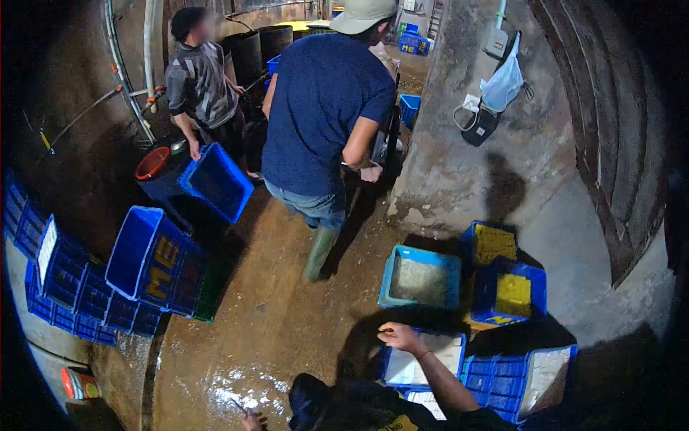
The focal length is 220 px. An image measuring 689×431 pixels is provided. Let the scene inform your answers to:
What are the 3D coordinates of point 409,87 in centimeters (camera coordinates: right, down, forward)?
(106.6, -209.7, 301.0)

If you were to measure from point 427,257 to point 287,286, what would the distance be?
955 mm

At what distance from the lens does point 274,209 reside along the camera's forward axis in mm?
1763

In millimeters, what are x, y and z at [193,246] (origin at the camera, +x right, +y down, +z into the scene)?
(-881, 168, 1081)

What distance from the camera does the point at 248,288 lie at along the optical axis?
53.95 inches

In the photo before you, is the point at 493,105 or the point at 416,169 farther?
the point at 416,169

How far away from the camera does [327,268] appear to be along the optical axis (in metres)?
1.469

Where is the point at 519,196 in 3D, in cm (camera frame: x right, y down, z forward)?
(115.6, -13.7, 111.5)

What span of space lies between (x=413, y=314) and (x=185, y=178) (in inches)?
64.98

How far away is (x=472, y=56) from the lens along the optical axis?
2.044ft

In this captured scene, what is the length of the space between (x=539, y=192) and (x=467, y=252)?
656 millimetres

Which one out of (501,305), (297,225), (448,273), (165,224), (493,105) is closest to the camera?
(493,105)

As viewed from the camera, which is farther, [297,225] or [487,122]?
[297,225]

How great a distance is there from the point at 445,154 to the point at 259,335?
1.568 m

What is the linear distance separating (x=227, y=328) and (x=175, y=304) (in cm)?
41.6

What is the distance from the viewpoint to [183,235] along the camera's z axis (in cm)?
98.3

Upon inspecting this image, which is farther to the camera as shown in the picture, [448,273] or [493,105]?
[448,273]

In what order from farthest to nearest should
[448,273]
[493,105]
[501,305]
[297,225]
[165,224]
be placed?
1. [297,225]
2. [448,273]
3. [501,305]
4. [165,224]
5. [493,105]

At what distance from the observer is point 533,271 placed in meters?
0.986

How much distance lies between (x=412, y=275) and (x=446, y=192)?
1.947ft

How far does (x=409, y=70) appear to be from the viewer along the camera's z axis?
3.977 m

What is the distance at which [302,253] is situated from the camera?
1.550 meters

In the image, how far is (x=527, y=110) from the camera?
0.697m
